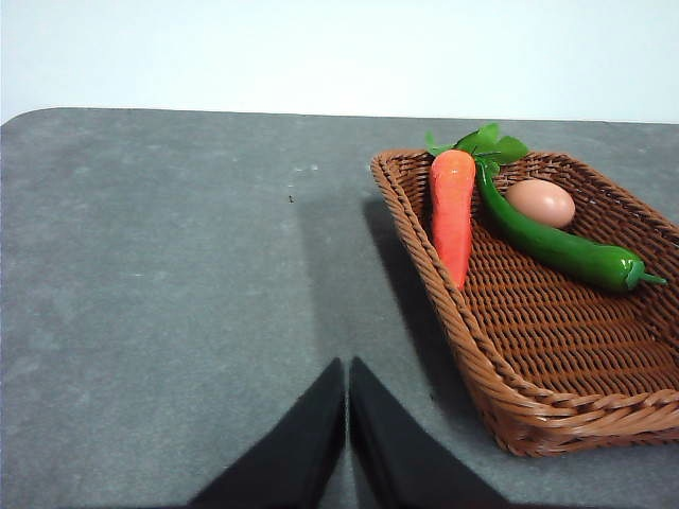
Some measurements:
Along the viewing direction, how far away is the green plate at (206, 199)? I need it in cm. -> I'd need a view that shows the green plate, and this one doesn't.
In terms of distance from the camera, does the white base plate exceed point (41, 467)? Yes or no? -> I'd need a view that shows the white base plate, and this one doesn't.
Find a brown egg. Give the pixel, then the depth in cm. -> (540, 202), 40.7cm
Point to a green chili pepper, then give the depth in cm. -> (561, 248), 36.0cm
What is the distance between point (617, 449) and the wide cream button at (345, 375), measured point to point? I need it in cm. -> I don't see the wide cream button anywhere in the frame.
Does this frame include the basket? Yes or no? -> Yes.
